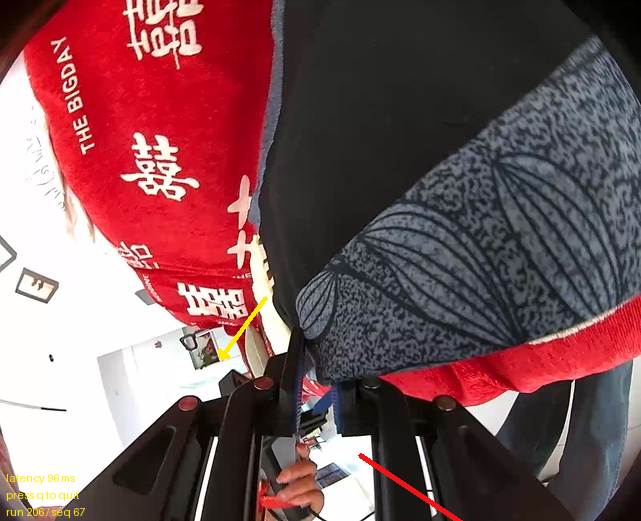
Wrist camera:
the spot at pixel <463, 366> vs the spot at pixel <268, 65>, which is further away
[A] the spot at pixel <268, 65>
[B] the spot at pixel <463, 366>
A
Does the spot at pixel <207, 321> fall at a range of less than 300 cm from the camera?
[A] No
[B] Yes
B
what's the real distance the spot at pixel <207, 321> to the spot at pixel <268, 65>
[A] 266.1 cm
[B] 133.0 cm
B
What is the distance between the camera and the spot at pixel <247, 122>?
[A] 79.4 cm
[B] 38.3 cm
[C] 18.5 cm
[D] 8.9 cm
B
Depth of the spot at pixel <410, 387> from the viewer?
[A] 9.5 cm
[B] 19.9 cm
B
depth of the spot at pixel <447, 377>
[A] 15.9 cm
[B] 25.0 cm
A
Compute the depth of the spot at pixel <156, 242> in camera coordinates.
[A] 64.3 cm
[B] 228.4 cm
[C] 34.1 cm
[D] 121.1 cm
A
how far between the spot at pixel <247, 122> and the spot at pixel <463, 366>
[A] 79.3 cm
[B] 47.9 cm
B
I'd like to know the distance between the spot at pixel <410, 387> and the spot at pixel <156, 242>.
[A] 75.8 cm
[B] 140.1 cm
A
